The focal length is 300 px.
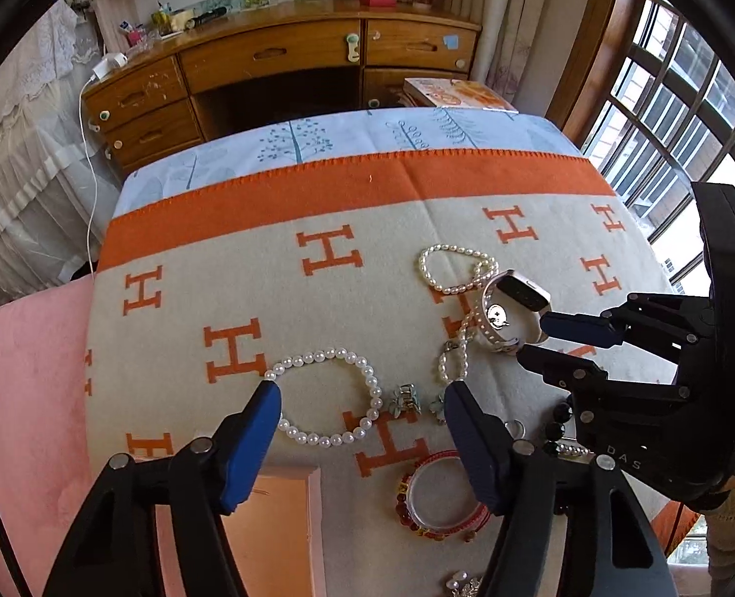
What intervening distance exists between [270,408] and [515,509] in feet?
0.288

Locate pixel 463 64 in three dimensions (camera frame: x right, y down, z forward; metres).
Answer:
(0.296, -0.709, 0.680)

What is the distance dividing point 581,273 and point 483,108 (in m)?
0.524

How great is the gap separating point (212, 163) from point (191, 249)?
12.8 cm

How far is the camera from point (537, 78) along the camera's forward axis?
24.16 inches

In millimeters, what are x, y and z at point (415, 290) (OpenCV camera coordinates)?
(36, -6, 226)

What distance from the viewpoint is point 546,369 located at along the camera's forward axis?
15.0 cm

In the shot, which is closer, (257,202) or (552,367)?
(552,367)

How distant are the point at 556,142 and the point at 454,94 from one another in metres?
0.345

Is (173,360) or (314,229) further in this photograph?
(314,229)

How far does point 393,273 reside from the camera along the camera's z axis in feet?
0.759

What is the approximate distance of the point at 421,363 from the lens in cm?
20.1

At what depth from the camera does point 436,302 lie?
8.75 inches

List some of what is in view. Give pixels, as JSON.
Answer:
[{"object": "pearl bracelet", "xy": [328, 397]}]

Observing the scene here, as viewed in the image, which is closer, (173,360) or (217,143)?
(173,360)

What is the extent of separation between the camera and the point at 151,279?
222mm

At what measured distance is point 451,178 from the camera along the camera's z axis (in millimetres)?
285

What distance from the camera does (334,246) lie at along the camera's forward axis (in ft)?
0.788
